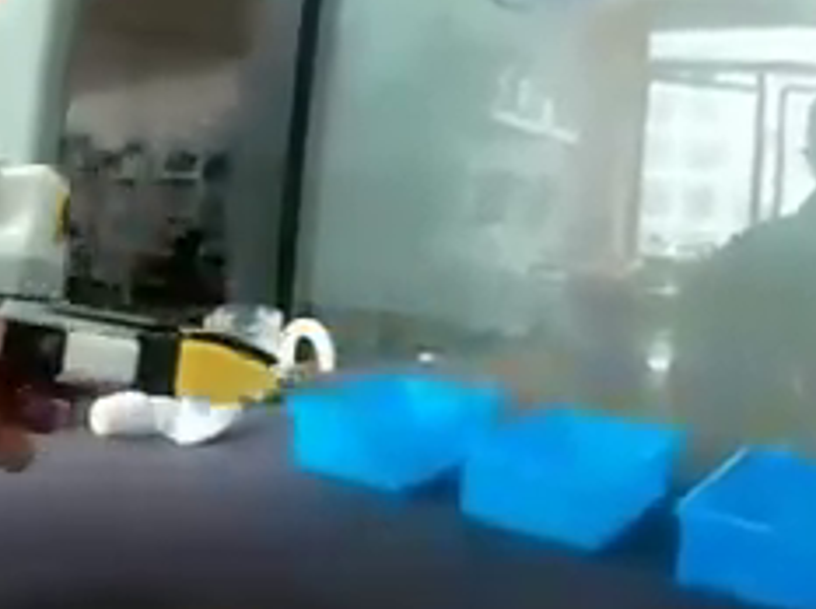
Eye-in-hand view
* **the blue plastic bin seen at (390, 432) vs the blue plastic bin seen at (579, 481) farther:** The blue plastic bin seen at (390, 432).
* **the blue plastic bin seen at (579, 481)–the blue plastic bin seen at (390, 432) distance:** 6.0 inches.
